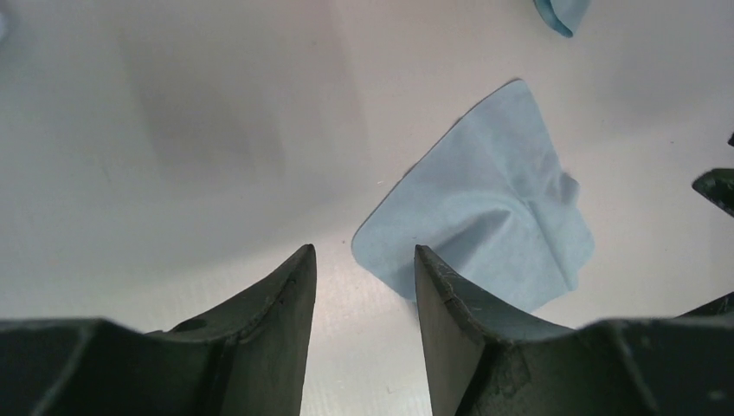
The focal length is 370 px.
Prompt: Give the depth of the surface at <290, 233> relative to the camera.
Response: 7.2 inches

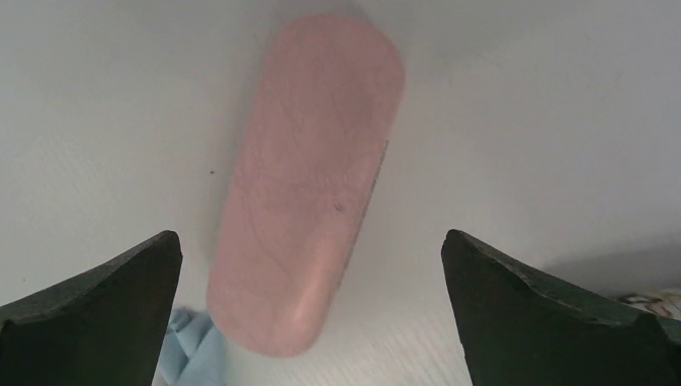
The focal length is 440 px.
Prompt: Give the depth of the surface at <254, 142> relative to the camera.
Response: 7.5 inches

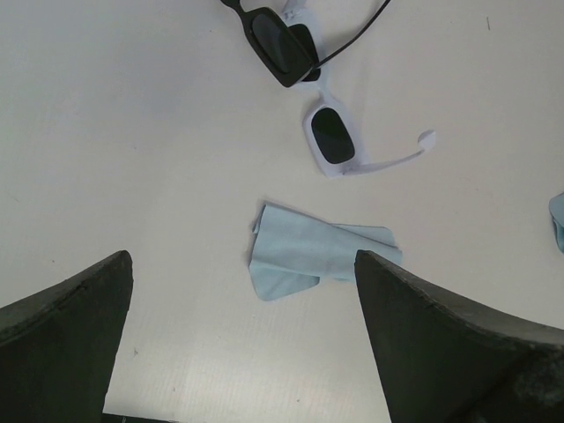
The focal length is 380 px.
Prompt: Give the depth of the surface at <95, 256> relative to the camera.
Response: 10.9 inches

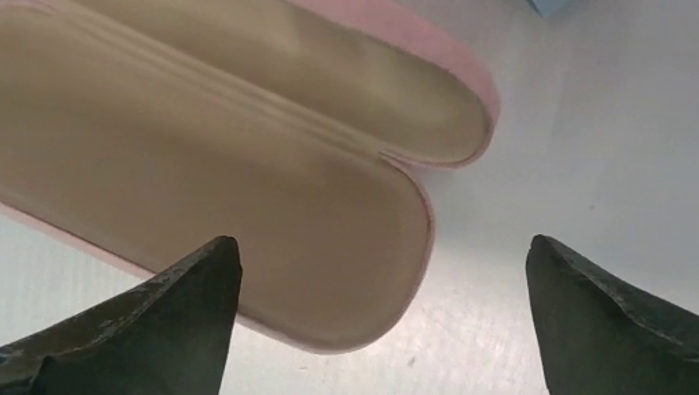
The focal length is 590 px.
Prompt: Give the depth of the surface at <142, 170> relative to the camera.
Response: 6.5 inches

